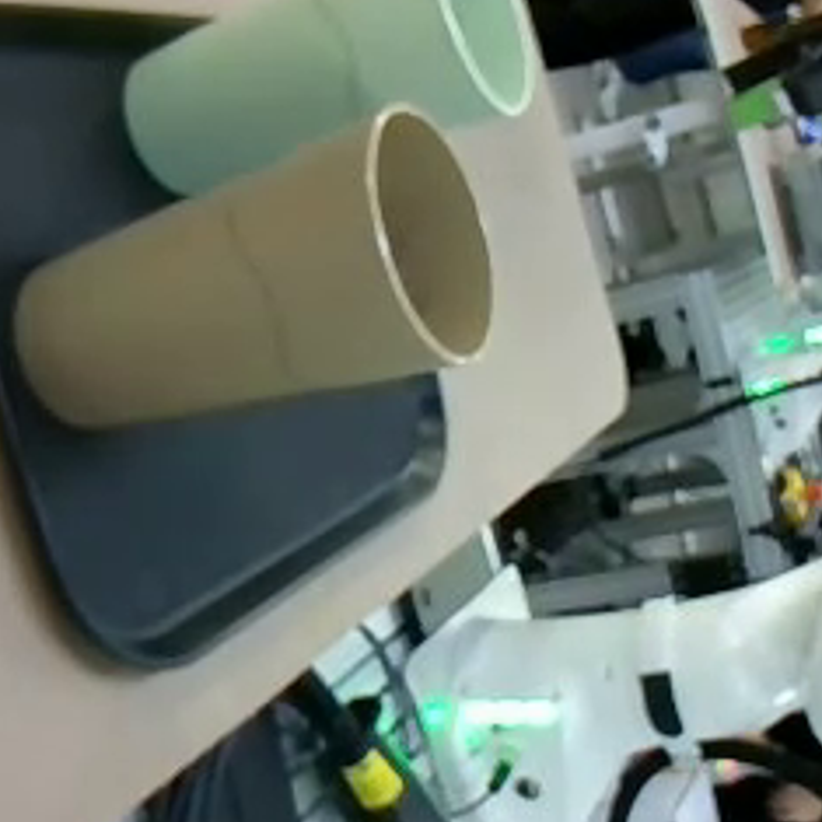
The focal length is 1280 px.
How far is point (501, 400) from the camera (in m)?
0.843
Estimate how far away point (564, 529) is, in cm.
289.9
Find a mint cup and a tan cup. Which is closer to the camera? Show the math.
Mint cup: pixel (421, 26), depth ≈ 44.8 cm
Tan cup: pixel (327, 271), depth ≈ 37.6 cm
Comparison: 37.6 < 44.8
Closer to the camera: tan cup
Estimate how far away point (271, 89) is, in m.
0.484
